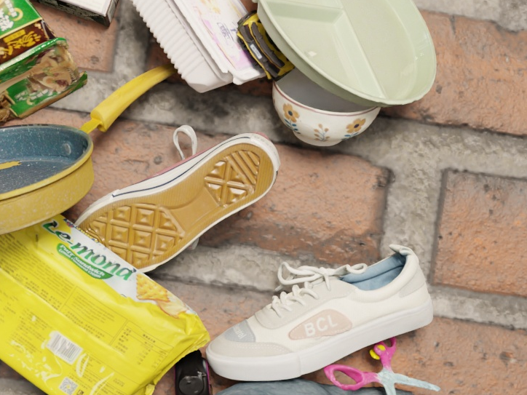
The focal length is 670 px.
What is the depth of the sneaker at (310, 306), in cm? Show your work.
Edge pixels: (206, 352), (422, 270)
Actual size across the view ≈ 23.5 cm
Apparent size = √((422 - 206)² + (352 - 270)²) = 231 px
Depth = focal length × actual size / apparent size = 670 × 23.5 / 231 = 68.2 cm
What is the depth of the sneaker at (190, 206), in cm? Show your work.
Edge pixels: (121, 257), (260, 134)
Actual size across the view ≈ 19.2 cm
Apparent size = √((260 - 121)² + (257 - 134)²) = 186 px
Depth = focal length × actual size / apparent size = 670 × 19.2 / 186 = 69.2 cm
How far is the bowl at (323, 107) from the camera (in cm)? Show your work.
Edge pixels: (273, 83), (368, 126)
Actual size across the view ≈ 11.0 cm
Apparent size = √((368 - 273)² + (126 - 83)²) = 104 px
Depth = focal length × actual size / apparent size = 670 × 11.0 / 104 = 70.9 cm
